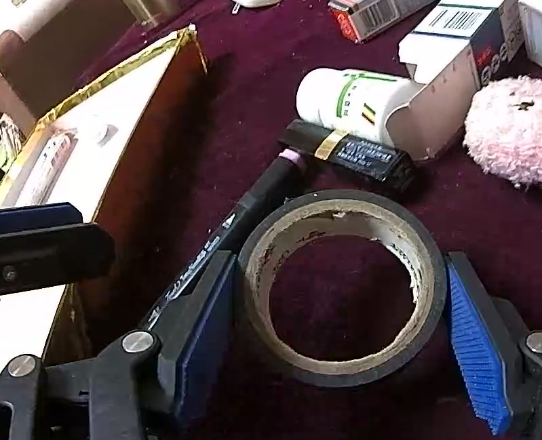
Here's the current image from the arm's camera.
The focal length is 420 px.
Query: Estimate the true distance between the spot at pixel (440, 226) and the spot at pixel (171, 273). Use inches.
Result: 5.3 in
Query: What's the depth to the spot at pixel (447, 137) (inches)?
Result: 6.4 in
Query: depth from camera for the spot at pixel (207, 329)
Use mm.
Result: 93 mm
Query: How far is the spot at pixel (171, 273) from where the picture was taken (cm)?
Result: 21.4 cm
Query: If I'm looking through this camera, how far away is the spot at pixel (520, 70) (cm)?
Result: 16.4 cm
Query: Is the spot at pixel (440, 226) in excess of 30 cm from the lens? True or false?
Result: false
